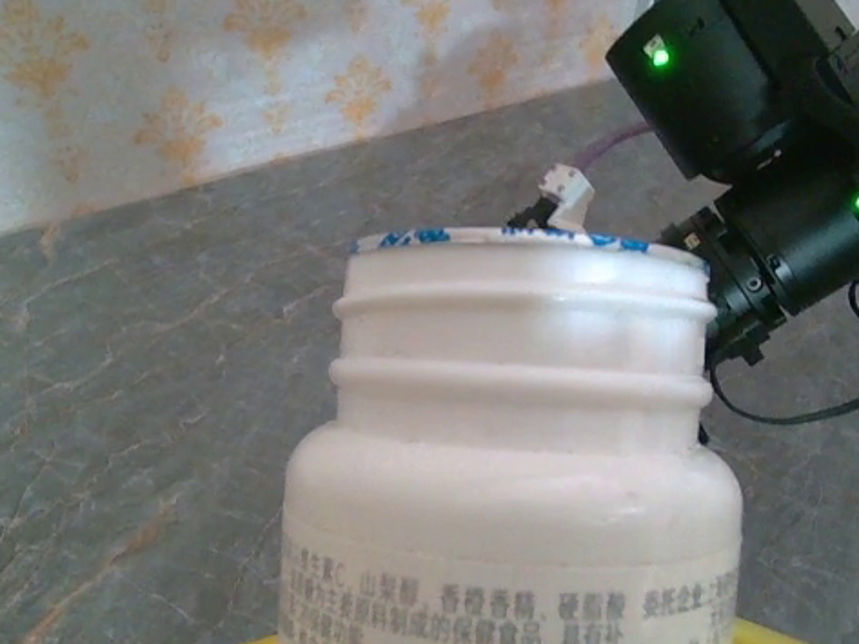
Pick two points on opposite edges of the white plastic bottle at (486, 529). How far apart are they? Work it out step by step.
Physical size ≈ 4.3 cm
Endpoints: (283, 522), (737, 538)
Apparent size = √((737 − 283)² + (538 − 522)²) = 454 px
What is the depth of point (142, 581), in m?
0.282
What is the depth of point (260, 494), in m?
0.319
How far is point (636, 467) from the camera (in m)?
0.060
